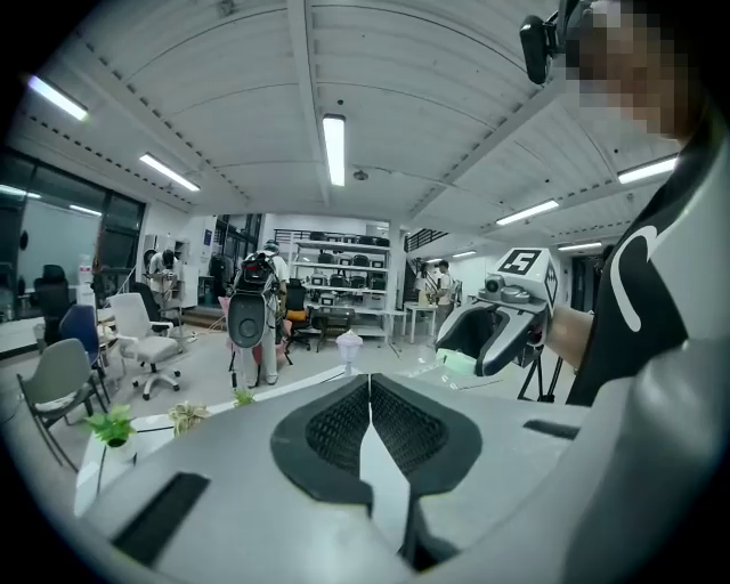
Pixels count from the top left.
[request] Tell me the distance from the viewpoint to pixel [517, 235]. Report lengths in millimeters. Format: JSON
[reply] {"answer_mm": 3867}
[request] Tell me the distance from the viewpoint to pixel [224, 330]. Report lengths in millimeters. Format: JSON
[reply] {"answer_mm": 2905}
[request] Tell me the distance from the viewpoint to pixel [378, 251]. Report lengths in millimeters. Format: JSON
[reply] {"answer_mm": 3623}
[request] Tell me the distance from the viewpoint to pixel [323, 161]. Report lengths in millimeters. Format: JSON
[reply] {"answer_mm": 2070}
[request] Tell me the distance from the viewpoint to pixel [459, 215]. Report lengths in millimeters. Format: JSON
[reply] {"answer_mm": 3661}
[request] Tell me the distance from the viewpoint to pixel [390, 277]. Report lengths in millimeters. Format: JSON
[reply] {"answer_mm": 3677}
